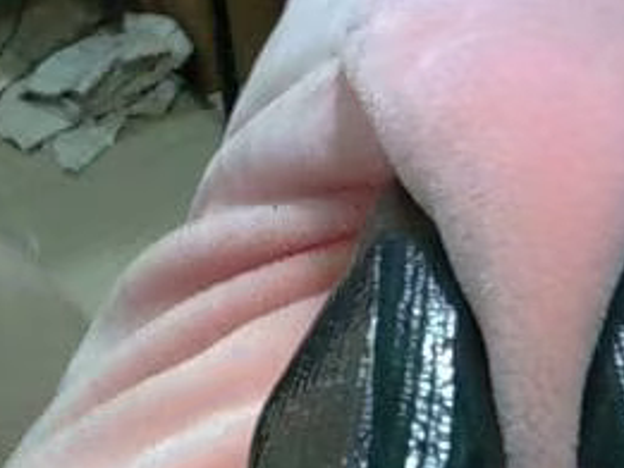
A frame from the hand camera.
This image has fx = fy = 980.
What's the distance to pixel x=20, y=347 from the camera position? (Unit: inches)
Roughly 20 inches
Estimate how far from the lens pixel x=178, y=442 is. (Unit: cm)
Roughly 10 centimeters
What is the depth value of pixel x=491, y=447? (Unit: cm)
Roughly 6 centimeters
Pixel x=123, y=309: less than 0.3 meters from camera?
Yep
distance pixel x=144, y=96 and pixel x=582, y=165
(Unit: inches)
Roughly 56 inches
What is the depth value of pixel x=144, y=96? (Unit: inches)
Roughly 57 inches
